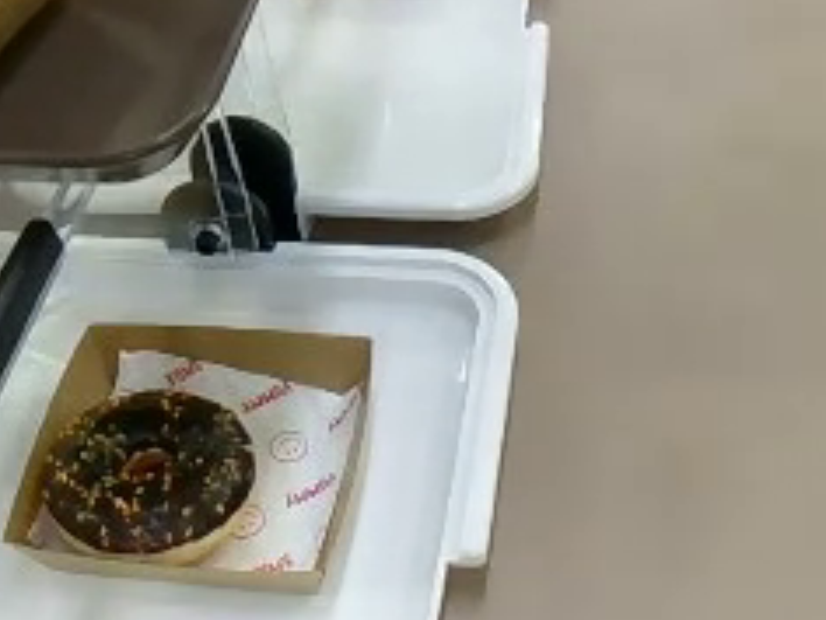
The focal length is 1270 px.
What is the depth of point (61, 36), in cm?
43.3
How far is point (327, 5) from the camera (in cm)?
82.5
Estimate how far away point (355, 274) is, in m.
0.628
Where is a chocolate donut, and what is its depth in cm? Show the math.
Position in the image: (152, 474)
Edge pixels: (48, 461), (249, 488)
Size in the image = sqrt((249 - 48)**2 + (488 - 461)**2) = 203 px
True size ~ 9.0 cm
Distance from the camera = focal length * true size / size in the image = 1270 * 9.0 / 203 = 56.3 cm
